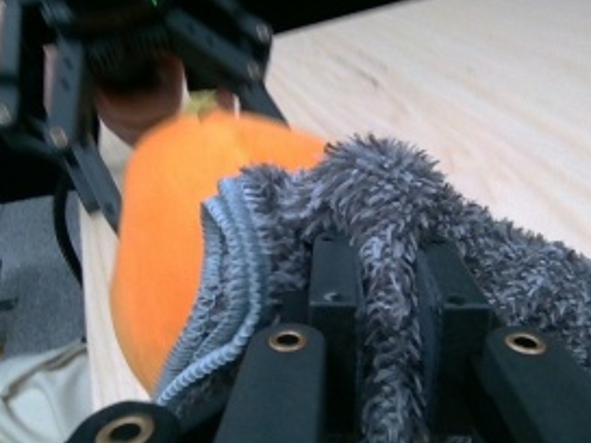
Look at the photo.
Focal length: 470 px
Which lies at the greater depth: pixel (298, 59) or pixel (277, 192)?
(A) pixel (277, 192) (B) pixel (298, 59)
(B)
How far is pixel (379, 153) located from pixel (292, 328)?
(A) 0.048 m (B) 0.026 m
(A)
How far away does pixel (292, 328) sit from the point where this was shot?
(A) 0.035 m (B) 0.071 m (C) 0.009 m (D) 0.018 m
(B)
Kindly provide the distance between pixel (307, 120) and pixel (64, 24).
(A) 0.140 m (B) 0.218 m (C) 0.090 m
(B)
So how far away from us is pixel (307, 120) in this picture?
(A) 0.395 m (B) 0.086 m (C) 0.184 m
(A)
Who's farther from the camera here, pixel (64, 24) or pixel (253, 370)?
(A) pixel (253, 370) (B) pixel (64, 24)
(B)
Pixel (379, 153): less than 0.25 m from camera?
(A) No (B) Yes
(B)
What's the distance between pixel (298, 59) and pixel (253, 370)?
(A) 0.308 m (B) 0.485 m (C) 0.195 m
(B)
